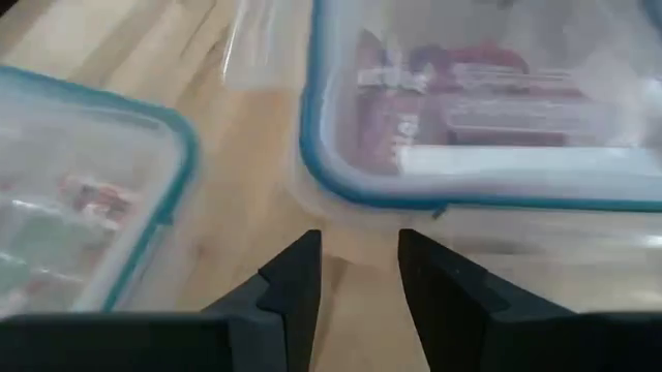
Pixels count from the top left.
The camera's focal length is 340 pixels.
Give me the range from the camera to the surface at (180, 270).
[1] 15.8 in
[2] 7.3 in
[2]
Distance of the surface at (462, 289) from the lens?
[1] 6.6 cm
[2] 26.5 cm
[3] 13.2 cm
[1]
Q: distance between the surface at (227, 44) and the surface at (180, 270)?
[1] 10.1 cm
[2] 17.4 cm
[2]
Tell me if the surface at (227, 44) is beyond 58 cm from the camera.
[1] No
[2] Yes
[1]
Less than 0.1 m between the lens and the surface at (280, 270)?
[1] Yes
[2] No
[1]
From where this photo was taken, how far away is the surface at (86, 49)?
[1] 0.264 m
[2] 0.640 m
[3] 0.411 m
[1]
